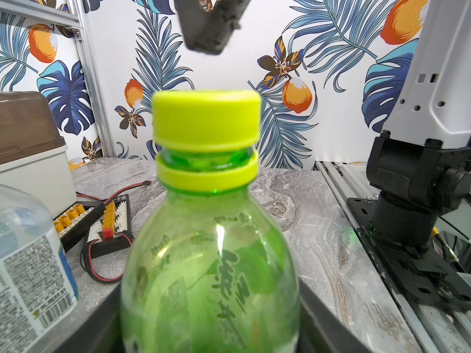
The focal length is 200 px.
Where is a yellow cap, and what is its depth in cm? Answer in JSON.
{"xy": [200, 120], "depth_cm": 5.8}
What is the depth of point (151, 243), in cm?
7.0
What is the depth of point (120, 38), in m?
0.613
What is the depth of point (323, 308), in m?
0.076
